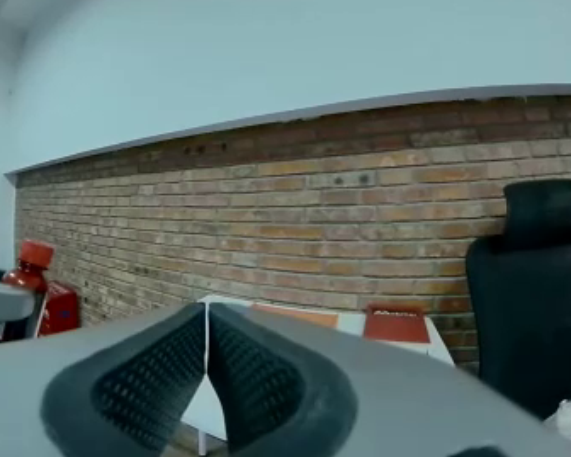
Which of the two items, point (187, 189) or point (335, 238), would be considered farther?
point (187, 189)

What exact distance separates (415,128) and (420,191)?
7.86 inches

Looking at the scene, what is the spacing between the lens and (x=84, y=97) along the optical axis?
40.58 inches

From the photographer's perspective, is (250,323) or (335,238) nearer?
(250,323)

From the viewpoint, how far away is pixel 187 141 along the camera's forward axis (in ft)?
3.336

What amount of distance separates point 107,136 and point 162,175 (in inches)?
14.09

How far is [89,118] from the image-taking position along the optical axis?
102.7cm

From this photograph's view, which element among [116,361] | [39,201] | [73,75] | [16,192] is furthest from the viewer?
[16,192]

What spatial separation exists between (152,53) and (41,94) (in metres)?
1.303

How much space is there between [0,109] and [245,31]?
276.8 centimetres

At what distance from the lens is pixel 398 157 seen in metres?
0.815

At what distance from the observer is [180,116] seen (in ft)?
2.817

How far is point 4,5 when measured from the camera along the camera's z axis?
89.8 centimetres

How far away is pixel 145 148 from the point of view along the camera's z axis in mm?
1086

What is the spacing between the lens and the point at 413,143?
0.797 meters

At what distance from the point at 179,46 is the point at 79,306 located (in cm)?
165.6

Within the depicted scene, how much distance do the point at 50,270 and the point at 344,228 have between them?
6.520ft

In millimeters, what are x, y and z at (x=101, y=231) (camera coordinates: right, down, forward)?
(-1010, 63, 1209)

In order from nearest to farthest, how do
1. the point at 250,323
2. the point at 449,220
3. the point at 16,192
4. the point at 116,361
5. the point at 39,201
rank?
the point at 116,361 < the point at 250,323 < the point at 449,220 < the point at 39,201 < the point at 16,192

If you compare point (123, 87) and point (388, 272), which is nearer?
point (388, 272)

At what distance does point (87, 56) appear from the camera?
1.010 m

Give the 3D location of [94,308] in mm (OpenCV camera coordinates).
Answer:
(-1085, 538, 1269)

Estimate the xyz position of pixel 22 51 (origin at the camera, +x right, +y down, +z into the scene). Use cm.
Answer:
(-272.7, -178.6, 136.3)
